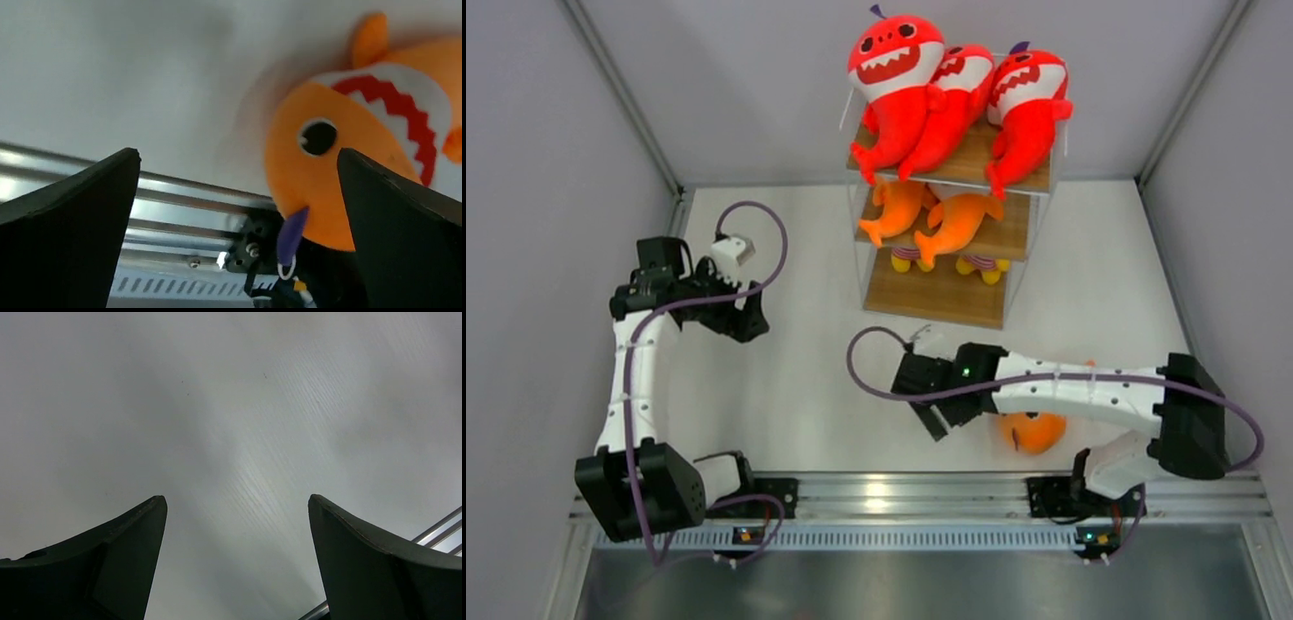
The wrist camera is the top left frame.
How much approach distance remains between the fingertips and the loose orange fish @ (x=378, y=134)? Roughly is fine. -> 4 centimeters
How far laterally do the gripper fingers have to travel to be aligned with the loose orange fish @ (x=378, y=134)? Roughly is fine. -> 8 centimeters to the right
